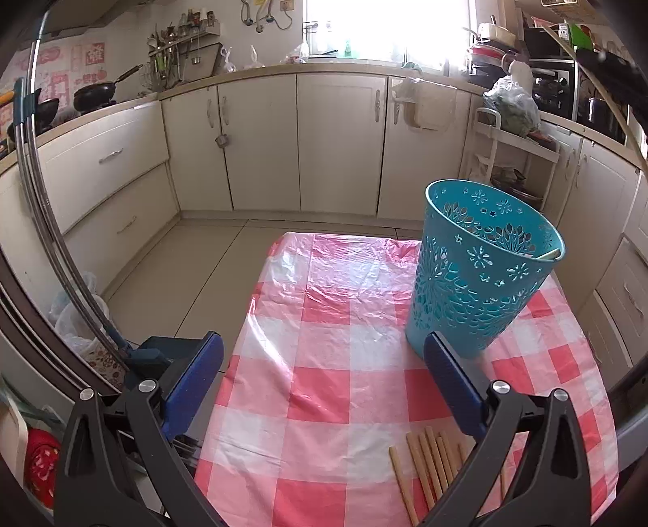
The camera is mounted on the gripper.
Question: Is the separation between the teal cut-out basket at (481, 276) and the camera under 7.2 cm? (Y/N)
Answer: N

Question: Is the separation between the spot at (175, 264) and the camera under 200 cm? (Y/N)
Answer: Y

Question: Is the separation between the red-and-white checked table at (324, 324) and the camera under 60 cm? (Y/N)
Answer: Y

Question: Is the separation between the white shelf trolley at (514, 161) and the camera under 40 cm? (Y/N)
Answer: N

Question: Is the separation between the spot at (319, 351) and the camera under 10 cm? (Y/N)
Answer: N

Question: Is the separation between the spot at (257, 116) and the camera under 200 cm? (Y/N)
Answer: Y

